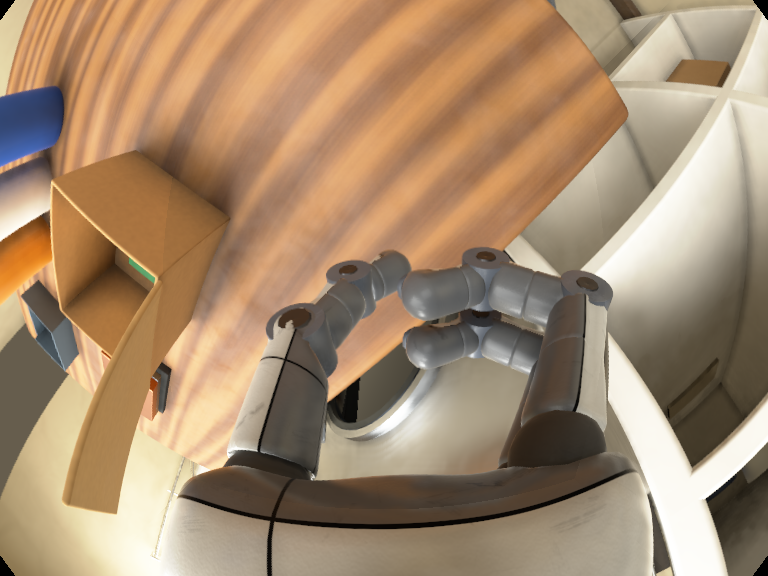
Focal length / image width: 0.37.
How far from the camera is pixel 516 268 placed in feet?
0.258

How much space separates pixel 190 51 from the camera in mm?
129

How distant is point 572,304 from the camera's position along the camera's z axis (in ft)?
0.200

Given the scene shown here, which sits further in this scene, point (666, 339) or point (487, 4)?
point (666, 339)

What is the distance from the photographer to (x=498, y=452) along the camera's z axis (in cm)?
30.5

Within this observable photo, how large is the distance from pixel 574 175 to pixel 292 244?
0.248 meters

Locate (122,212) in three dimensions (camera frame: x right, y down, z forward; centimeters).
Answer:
(-17.6, -5.1, 12.7)

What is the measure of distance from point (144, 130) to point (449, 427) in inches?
21.25

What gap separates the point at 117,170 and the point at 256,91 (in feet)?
0.429

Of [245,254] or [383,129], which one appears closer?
[383,129]

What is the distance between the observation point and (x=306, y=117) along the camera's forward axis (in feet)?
0.560

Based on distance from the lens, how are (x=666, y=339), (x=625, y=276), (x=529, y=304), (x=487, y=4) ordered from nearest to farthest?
1. (x=529, y=304)
2. (x=487, y=4)
3. (x=625, y=276)
4. (x=666, y=339)

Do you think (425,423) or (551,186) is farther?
(425,423)

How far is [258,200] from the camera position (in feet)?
0.669

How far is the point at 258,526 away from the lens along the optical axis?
2.4 centimetres

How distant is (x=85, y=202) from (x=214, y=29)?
158 mm

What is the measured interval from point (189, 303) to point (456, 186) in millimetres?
262

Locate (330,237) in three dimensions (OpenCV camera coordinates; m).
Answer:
(-0.043, -0.041, 0.222)

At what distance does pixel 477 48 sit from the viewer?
0.460ft

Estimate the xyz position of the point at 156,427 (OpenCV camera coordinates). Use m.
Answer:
(-0.553, 0.339, 0.468)

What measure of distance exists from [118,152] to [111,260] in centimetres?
12.6

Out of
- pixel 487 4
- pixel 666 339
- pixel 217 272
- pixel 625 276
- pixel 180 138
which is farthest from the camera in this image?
pixel 666 339

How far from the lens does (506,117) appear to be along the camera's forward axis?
0.168 metres
